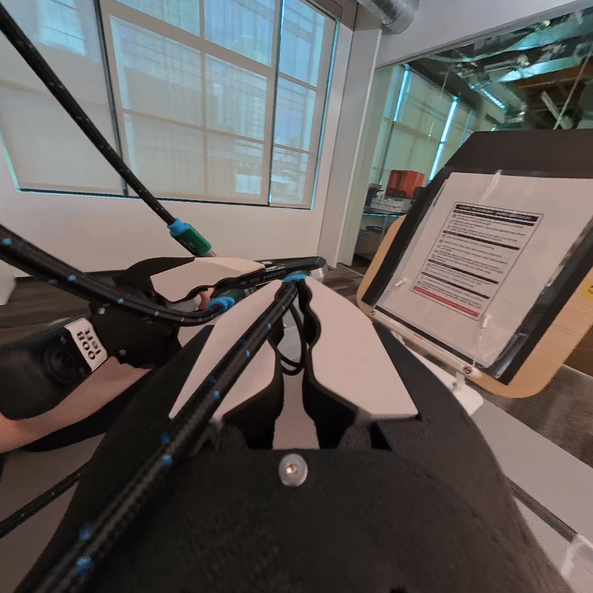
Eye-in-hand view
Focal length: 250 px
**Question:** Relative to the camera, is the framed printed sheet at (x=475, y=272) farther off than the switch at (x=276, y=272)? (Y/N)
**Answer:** Y

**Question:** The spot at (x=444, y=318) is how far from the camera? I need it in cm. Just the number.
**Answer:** 44

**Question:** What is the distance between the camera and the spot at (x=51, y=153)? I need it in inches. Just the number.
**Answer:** 79

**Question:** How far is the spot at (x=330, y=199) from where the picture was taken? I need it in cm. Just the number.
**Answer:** 356

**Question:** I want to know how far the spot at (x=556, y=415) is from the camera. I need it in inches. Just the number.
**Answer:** 60

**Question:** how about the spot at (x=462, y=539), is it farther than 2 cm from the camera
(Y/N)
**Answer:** Y

